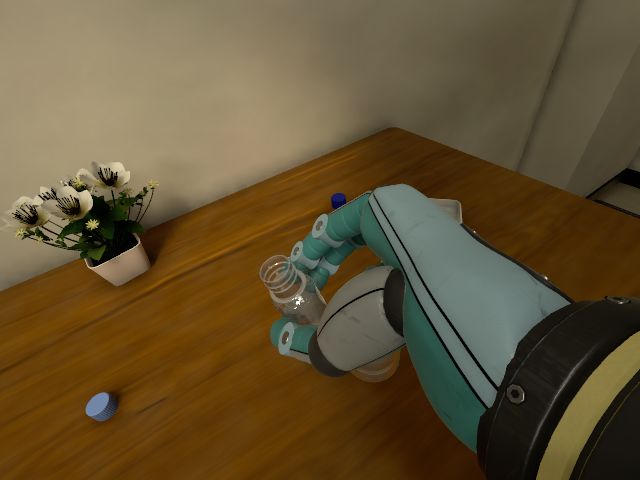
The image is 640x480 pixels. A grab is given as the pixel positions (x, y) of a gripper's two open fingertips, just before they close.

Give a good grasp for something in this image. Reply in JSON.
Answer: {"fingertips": [[86, 431], [122, 387]]}

